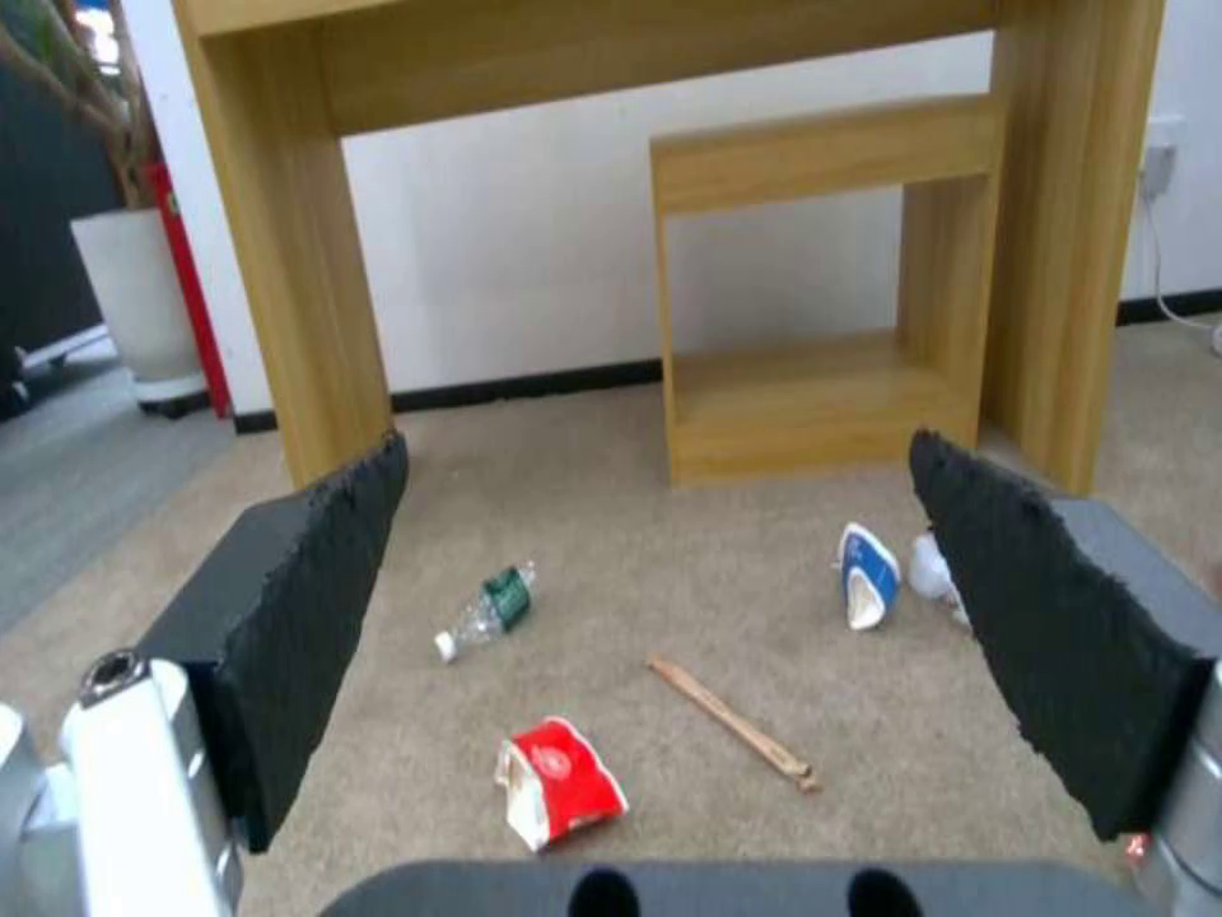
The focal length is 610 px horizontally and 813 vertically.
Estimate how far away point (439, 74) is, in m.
1.22
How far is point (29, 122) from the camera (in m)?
2.22
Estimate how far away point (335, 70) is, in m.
1.22
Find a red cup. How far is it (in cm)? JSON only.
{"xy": [556, 780], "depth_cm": 66.0}
